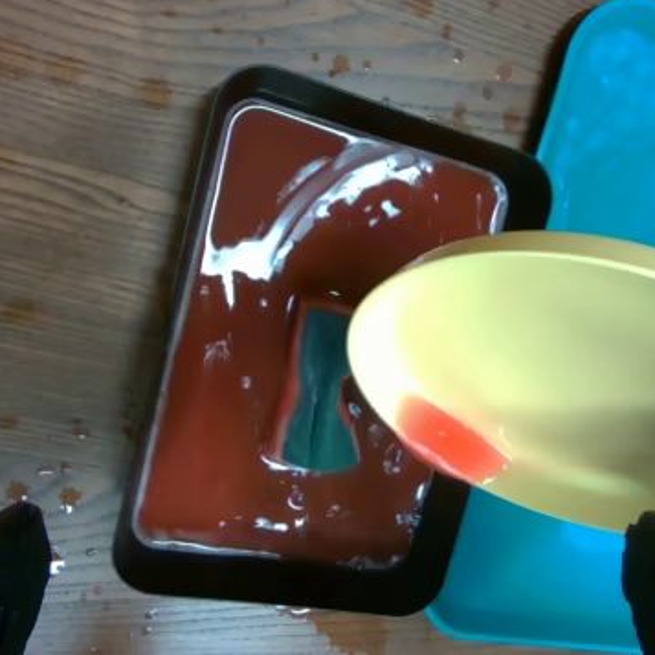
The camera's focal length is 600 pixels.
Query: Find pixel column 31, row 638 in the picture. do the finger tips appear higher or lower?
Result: In the picture, the finger tips appear higher than pixel column 31, row 638.
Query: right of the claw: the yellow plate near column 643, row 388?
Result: Yes.
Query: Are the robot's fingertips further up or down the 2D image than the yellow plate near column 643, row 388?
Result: The robot's fingertips are further down in the 2D image.
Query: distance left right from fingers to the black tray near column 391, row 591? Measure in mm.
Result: Just about 33 mm to the right.
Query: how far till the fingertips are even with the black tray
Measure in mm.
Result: 186 mm or so.
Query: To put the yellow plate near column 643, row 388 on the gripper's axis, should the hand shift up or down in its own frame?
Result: Move the gripper down.
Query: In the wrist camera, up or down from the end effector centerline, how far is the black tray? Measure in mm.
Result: About 236 mm down.
